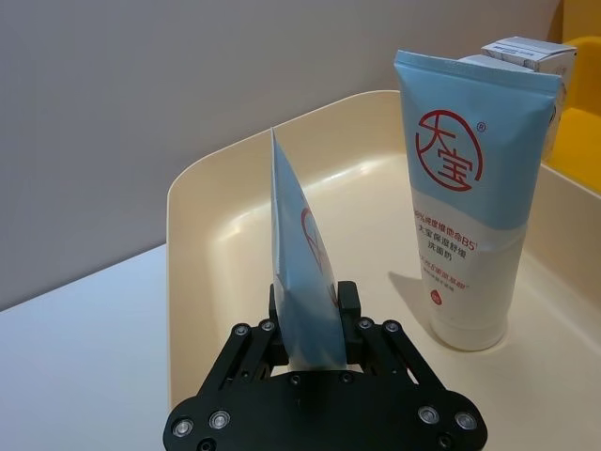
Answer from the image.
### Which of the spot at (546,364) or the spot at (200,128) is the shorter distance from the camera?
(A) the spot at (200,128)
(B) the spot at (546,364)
(B) the spot at (546,364)

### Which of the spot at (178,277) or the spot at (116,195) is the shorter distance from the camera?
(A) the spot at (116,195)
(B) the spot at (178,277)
(B) the spot at (178,277)

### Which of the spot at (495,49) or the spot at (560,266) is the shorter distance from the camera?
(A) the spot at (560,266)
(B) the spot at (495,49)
(A) the spot at (560,266)

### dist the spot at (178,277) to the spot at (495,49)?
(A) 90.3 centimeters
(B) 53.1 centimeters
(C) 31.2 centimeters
(C) 31.2 centimeters

